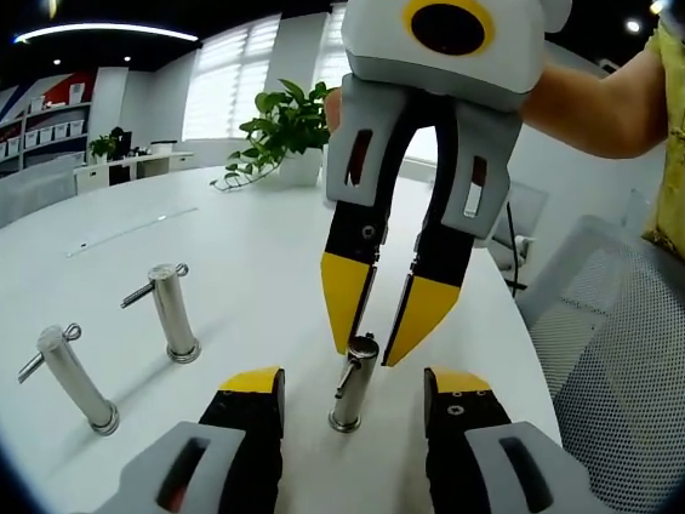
(1) Straight-line distance, the table seen at <249, 255> to the pin seen at <353, 403>? Tell me briefly.
Solution: Roughly 23.8 cm in a straight line.
(2) Quick one: depth of the pin seen at <353, 403>? Answer in a sentence.
Solution: It's 10.7 cm away.
(3) Could you estimate how far the table seen at <249, 255> is from the camera? Answer in a sentence.
Solution: I'd say 30.0 cm.
